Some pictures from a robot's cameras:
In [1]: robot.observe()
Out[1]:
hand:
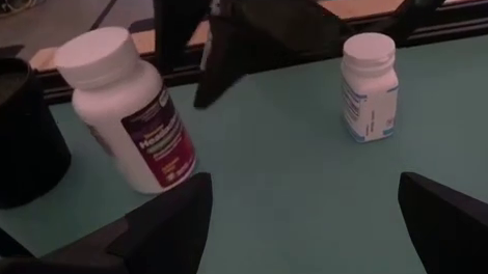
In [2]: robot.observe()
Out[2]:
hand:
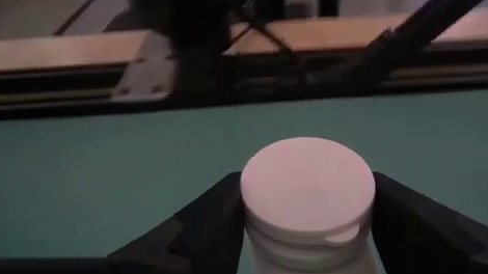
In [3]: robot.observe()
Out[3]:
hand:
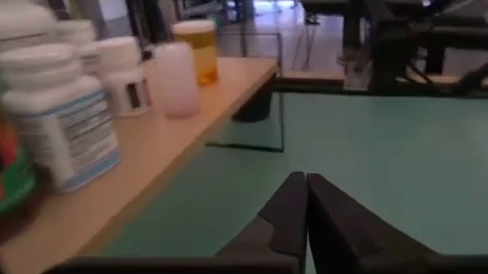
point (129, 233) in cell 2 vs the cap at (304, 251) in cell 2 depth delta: 14.6 cm.
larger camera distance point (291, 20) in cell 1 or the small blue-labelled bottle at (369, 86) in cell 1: The small blue-labelled bottle at (369, 86) in cell 1.
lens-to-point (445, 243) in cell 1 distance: 7.7 cm.
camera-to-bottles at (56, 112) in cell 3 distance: 20.3 cm.
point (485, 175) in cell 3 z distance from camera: 41.2 cm.
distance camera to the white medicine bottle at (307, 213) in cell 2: 8.4 cm.
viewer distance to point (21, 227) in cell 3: 19.1 cm.
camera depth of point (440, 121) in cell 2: 26.3 cm.
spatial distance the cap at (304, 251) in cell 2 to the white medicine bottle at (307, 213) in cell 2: 1.0 cm.
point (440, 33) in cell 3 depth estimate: 96.6 cm.
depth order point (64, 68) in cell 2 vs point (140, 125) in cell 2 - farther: Point (64, 68) in cell 2.
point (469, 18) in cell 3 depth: 95.4 cm.
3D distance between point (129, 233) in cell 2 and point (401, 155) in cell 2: 20.1 cm.
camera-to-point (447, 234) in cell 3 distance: 33.3 cm.
